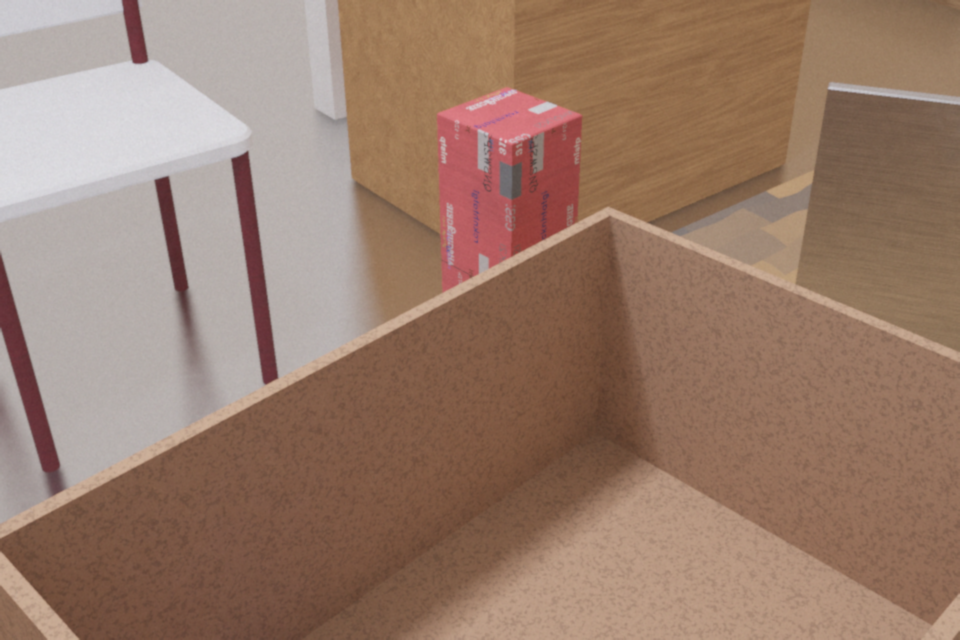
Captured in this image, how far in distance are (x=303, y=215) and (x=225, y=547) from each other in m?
1.93

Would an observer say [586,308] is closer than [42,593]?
No

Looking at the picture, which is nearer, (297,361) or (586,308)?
(586,308)

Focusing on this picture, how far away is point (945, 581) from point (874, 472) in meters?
0.07

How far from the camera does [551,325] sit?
667mm

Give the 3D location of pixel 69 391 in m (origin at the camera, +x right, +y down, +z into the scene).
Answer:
(-0.701, 0.122, 1.893)

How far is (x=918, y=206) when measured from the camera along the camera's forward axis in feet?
2.39

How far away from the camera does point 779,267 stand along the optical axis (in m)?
0.95

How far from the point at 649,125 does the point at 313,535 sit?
1.79 metres

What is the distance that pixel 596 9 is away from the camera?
6.596 feet

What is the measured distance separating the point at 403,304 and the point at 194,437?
1624 mm

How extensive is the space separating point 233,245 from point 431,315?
180.6 centimetres

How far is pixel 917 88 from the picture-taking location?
3012mm

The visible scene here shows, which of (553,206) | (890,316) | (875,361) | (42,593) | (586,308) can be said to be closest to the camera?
(42,593)

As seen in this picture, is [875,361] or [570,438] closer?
[875,361]

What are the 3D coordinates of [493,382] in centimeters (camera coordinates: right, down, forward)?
(0.8, 3.6, 64.6)

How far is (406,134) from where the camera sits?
7.572 feet

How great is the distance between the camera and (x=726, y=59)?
230.7 centimetres

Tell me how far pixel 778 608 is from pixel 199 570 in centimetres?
32.0

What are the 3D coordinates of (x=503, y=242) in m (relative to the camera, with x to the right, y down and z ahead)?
(0.015, -0.051, 0.724)

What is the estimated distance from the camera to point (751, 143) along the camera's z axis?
249.3cm

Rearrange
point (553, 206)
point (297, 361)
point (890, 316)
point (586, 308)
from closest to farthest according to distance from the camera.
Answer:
1. point (586, 308)
2. point (553, 206)
3. point (890, 316)
4. point (297, 361)

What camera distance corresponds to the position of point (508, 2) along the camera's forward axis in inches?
74.63
